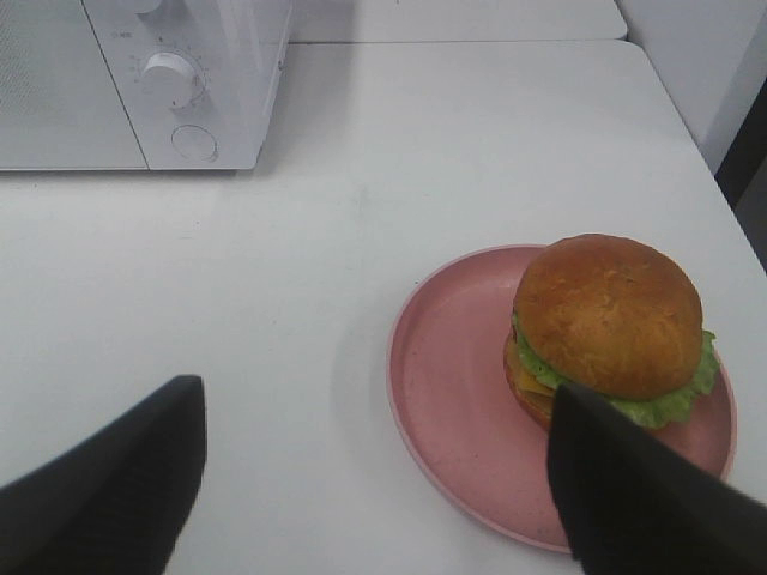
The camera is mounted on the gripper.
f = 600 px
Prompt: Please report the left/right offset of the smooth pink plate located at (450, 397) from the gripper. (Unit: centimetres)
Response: right by 4.7 cm

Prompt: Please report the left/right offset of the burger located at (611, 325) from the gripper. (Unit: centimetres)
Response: right by 12.0 cm

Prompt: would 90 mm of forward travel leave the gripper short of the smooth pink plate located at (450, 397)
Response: yes

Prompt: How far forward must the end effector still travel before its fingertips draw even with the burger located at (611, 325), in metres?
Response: 0.174 m

